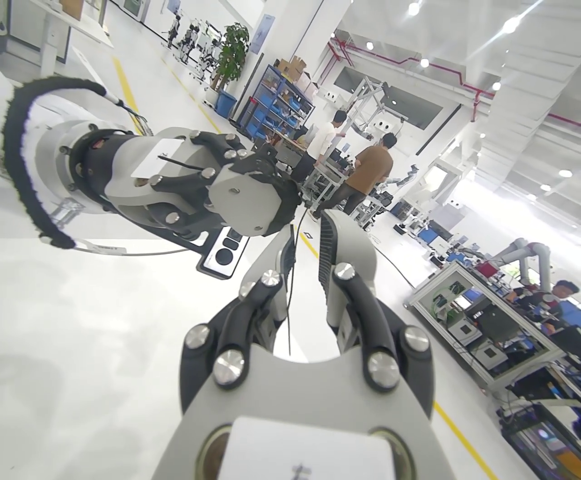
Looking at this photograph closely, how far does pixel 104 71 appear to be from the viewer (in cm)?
260.4

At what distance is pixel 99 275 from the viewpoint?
360 mm

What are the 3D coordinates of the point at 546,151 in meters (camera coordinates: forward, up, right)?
(4.186, 1.509, 4.950)

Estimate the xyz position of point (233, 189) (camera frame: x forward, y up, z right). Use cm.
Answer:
(11.3, 1.9, -4.1)

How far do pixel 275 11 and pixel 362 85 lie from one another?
95.38 inches

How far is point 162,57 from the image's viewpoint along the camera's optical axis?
4.924 meters

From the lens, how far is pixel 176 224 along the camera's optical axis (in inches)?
4.80

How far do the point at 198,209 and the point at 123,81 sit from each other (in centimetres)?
412.1

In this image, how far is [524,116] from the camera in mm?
3762

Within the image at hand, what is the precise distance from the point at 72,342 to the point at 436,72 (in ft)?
22.212

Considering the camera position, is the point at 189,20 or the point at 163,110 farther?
the point at 189,20

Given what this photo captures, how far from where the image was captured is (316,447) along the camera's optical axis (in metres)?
0.044

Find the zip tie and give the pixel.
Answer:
(289, 309)

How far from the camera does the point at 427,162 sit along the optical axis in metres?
5.800

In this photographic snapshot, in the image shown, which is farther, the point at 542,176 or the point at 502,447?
the point at 542,176

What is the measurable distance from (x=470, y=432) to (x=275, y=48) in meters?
6.502

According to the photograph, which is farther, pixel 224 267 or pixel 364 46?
pixel 364 46

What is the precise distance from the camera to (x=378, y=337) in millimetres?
61
